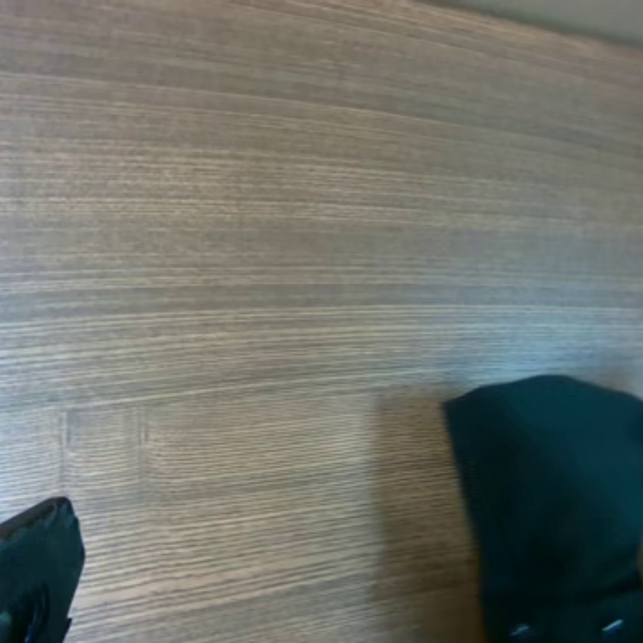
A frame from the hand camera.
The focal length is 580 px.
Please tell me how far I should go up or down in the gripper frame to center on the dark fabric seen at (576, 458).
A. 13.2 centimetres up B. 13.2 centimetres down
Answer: B. 13.2 centimetres down
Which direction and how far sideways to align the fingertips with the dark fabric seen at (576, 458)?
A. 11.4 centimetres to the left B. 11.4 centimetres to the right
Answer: B. 11.4 centimetres to the right
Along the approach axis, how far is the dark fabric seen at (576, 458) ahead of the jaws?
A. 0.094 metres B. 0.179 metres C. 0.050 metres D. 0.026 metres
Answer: B. 0.179 metres
